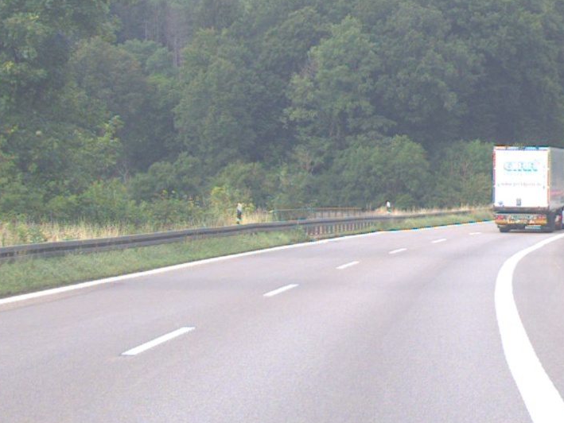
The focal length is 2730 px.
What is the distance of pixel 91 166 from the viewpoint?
73322mm

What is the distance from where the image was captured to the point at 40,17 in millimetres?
71660

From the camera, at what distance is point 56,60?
7243 centimetres

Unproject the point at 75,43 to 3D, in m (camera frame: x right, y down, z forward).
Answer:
(-5.61, -4.53, 74.41)

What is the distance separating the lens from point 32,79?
7801 cm

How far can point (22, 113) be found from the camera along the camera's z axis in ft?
237

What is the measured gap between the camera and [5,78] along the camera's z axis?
234 ft

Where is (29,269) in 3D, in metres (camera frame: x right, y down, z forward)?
(-4.22, 0.96, 45.81)

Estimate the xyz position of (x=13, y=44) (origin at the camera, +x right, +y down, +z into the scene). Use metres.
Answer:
(-7.36, -4.55, 75.11)

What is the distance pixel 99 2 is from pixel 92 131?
506 centimetres

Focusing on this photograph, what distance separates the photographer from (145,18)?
253 ft

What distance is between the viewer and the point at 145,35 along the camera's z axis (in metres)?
77.3

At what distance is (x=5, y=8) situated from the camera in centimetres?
7251
